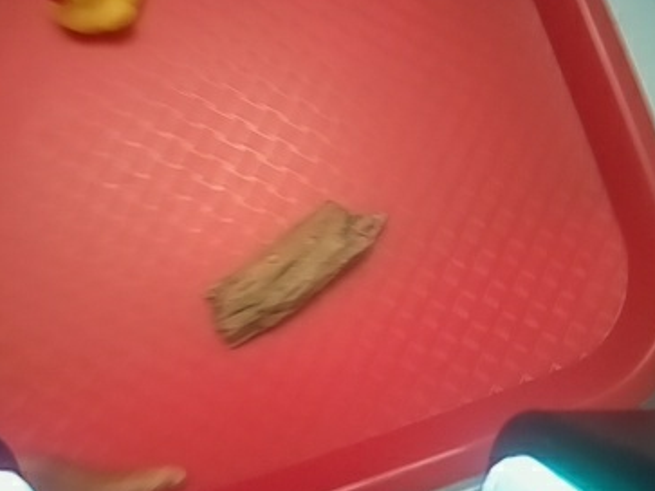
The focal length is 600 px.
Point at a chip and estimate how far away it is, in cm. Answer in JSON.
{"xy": [295, 275], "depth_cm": 21.2}
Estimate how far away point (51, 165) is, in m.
0.219
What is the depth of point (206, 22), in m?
0.226
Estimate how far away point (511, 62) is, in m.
0.227
